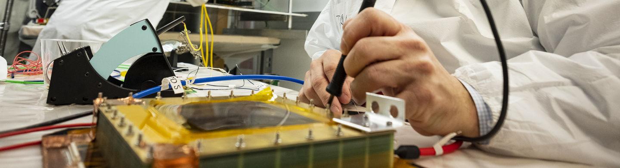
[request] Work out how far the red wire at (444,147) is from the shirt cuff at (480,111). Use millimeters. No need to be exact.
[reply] 57 mm
